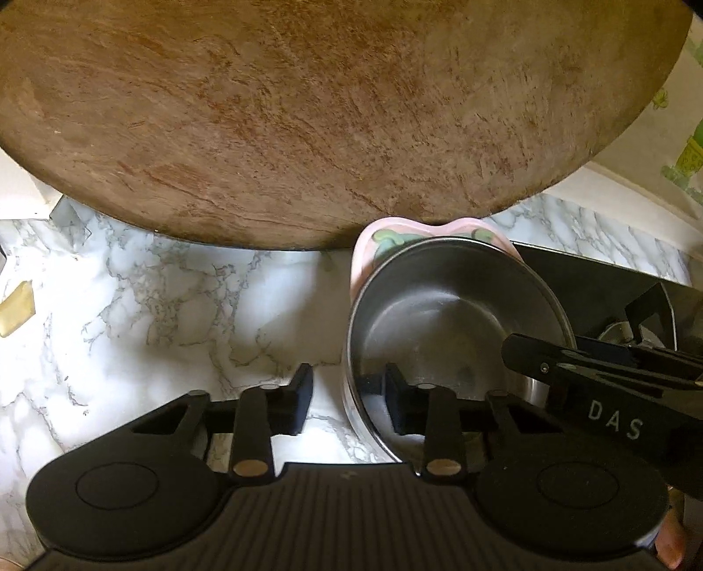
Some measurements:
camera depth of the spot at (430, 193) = 186 millimeters
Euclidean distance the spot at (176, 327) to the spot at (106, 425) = 86 millimeters
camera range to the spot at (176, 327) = 198 millimeters
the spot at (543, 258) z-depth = 261 millimeters
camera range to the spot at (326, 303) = 220 millimeters
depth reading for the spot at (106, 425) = 158 millimeters
